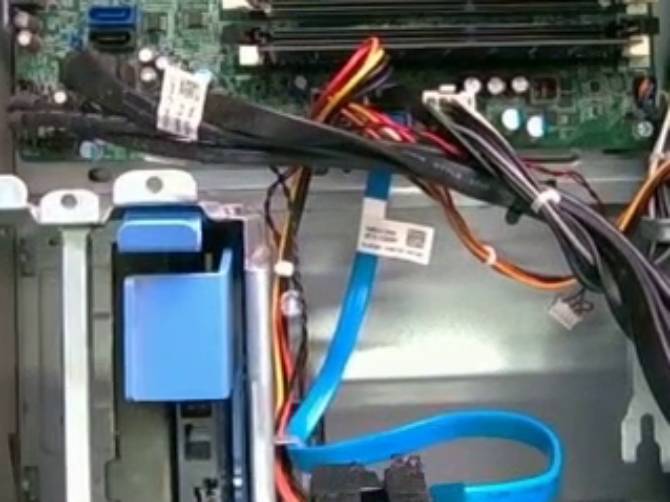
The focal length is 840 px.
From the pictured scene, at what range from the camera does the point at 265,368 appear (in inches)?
7.35

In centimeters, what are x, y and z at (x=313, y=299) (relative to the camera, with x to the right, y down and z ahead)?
(-0.8, 1.8, 33.1)

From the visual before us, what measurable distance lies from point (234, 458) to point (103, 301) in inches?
1.74

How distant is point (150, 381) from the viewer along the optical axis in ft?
0.572

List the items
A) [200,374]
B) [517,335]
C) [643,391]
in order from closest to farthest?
[200,374] < [643,391] < [517,335]

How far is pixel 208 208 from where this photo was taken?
6.97 inches

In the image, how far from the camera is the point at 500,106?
1.029ft

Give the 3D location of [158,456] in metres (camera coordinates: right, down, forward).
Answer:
(-0.037, 0.043, 0.180)

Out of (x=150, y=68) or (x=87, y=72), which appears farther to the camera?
(x=150, y=68)

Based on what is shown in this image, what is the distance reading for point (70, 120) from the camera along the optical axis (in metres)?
0.257

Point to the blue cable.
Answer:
(503, 500)

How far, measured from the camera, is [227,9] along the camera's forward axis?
292 millimetres

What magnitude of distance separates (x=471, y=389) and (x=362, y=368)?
0.044 m

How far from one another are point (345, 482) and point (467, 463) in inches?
7.77

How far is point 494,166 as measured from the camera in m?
0.258

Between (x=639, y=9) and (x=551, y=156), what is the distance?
2.58 inches

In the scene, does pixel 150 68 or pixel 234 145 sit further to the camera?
pixel 150 68

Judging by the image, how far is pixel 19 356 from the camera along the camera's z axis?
32.5 cm
